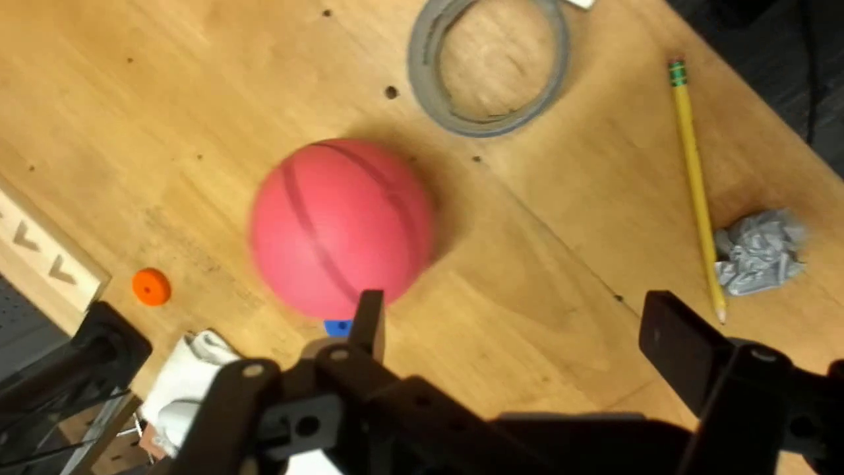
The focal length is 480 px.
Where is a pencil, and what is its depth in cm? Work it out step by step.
Position in the image: (695, 185)
Opposite edges: (674, 62), (720, 322)
Span in pixels = sqrt((720 - 674)**2 + (322 - 62)**2) = 264 px
Physical span ~ 17.8 cm
Depth = focal length * physical span / span in pixels = 480 * 17.8 / 264 = 32.4 cm
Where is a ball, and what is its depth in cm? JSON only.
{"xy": [336, 231], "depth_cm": 27.4}
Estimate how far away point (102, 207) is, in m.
0.468
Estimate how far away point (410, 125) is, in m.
0.352
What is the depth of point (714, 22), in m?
1.019
